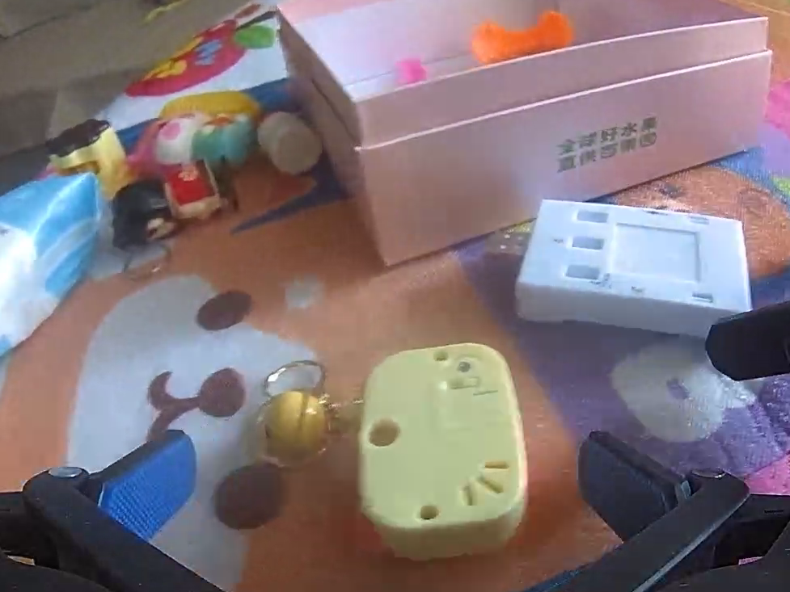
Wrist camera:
the blue-white tissue pack distance from lens ... 23.0 centimetres
estimated width of the yellow block toy ... 4.0 centimetres
distance from the blue-white tissue pack at pixel (14, 261) to the yellow block toy at pixel (443, 455) ... 20.4 centimetres
nearer the camera, the open pink box or the yellow block toy ... the yellow block toy
